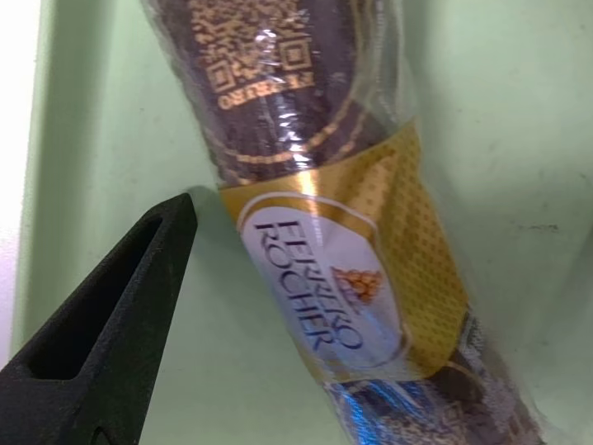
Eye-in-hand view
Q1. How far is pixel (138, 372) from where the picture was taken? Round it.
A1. 9 cm

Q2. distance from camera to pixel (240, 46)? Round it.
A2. 9 cm

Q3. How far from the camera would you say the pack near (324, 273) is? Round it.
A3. 9 cm

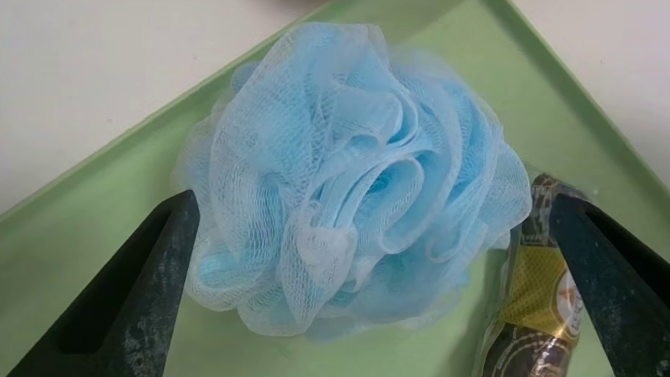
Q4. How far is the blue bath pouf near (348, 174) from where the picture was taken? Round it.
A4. 15 cm

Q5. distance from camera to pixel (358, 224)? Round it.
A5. 15 cm

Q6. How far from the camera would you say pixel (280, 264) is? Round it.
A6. 15 cm

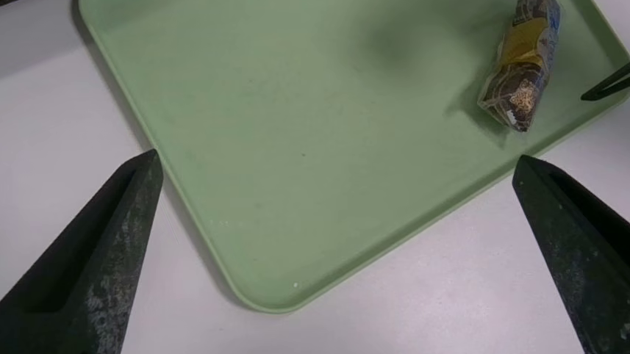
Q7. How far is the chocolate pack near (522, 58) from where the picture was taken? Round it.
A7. 35 cm

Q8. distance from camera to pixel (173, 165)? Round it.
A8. 31 cm

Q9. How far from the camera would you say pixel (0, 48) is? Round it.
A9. 31 cm

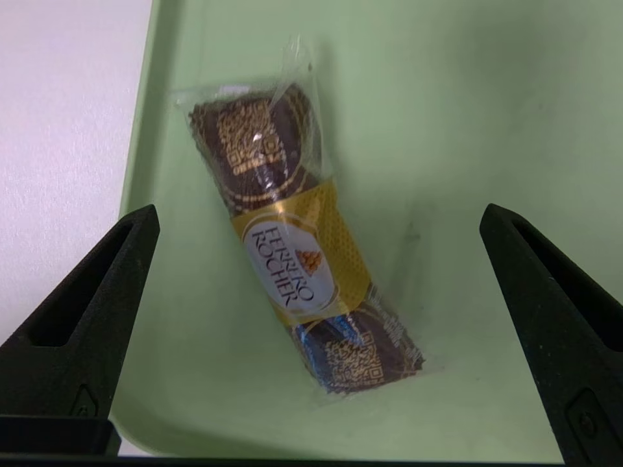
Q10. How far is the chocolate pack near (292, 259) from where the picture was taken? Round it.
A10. 13 cm

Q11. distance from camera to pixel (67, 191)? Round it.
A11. 16 cm

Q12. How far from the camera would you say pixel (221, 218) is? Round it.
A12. 17 cm

